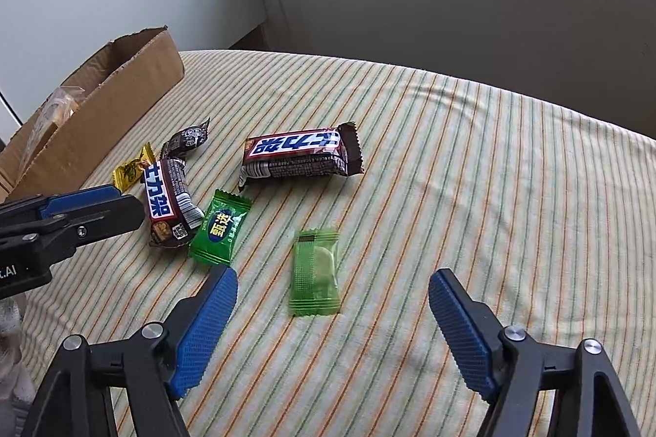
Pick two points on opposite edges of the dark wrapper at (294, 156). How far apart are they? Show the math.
Real span ~ 7.1 cm
Endpoints: (241, 165), (359, 147)
Apparent span = sqrt((359 - 241)**2 + (165 - 147)**2) = 119 px
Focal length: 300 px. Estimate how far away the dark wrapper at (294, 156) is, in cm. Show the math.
Distance from the camera = focal length * real span / apparent span = 300 * 7.1 / 119 = 17.9 cm
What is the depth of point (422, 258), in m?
0.14
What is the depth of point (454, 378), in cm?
10.7
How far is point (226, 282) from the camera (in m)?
0.10
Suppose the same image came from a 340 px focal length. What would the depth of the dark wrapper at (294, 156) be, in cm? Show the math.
Distance from the camera = focal length * real span / apparent span = 340 * 7.1 / 119 = 20.3 cm
